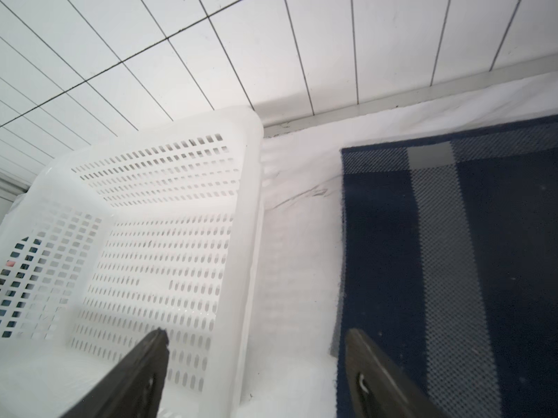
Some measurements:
Do you have the navy scarf in sight? yes
In the actual world, pixel (379, 185) is how far from pixel (134, 16)? 12.1 inches
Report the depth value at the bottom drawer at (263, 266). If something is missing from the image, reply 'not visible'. not visible
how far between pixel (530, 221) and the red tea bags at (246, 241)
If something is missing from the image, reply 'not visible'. not visible
